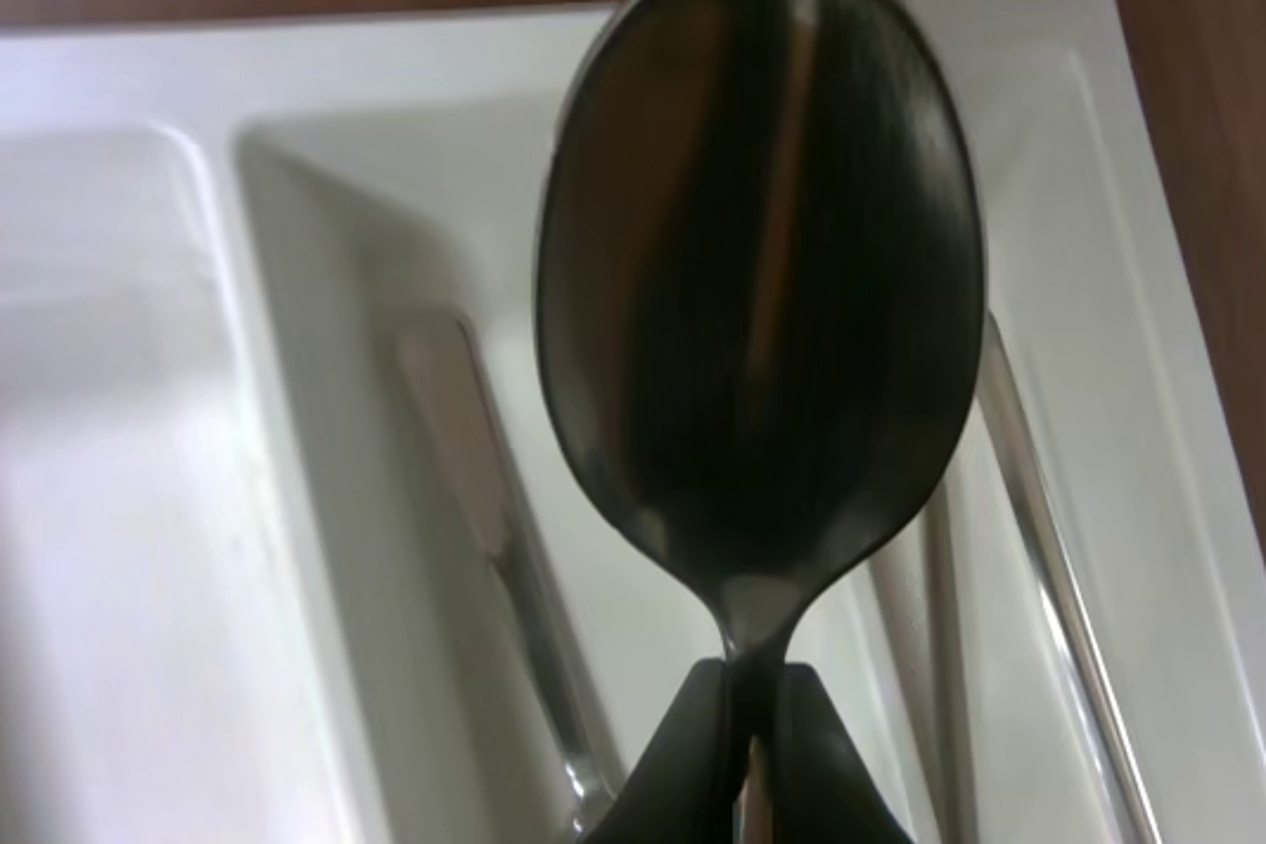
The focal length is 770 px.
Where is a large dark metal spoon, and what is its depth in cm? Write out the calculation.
Position in the image: (762, 273)
Opposite edges: (541, 371), (975, 371)
Span in the image = 975 - 541 = 434 px
Actual span ≈ 4.8 cm
Distance from the camera = focal length * actual span / span in the image = 770 * 4.8 / 434 = 8.5 cm
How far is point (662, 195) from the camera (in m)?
0.080
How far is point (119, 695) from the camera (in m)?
0.163
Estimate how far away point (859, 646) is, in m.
0.215
